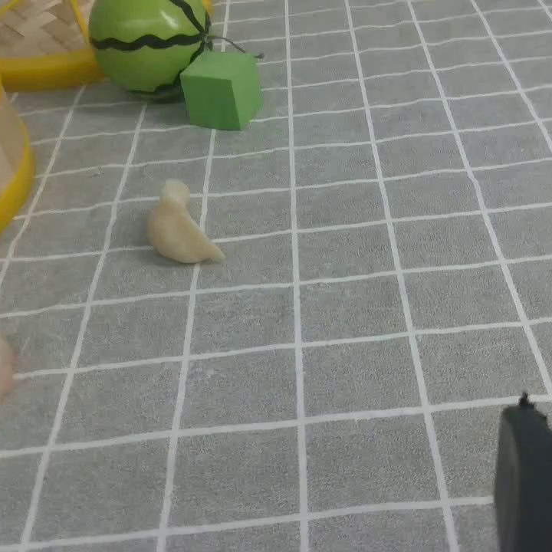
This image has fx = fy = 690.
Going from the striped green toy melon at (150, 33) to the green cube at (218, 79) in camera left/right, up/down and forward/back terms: 4 cm to the right, 3 cm down and 0 cm back.
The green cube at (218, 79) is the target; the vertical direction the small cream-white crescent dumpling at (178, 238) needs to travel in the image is up.
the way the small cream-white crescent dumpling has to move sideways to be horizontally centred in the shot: right.
